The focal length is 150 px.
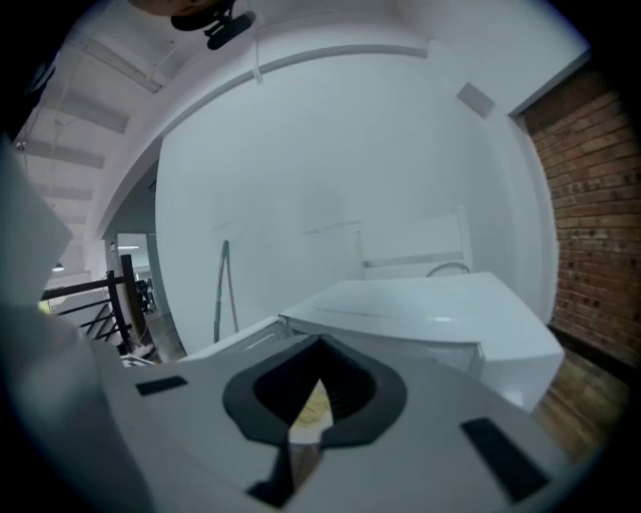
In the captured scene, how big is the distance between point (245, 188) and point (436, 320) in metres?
0.861

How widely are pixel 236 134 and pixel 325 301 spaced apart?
1.010m

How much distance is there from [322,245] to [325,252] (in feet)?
0.108

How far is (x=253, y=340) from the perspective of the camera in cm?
25.2

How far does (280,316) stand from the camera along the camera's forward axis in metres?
0.321

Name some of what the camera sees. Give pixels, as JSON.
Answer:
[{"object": "brick wall", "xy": [591, 201]}, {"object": "plate", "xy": [312, 410]}]

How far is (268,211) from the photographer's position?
0.671m

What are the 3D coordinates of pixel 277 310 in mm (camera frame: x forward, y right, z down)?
(698, -212, 258)

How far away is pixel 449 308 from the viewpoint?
0.190m

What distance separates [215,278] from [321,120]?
998 millimetres

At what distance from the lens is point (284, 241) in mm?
670

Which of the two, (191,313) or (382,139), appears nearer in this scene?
(382,139)

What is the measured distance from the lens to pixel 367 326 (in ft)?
0.697

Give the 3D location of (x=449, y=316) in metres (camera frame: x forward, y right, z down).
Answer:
(0.171, 0.184, 0.085)

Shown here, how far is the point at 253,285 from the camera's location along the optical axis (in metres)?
0.706

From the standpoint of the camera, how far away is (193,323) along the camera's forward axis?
0.791 meters

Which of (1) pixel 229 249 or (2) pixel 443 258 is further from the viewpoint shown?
(1) pixel 229 249

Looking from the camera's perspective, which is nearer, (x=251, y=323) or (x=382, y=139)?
(x=382, y=139)
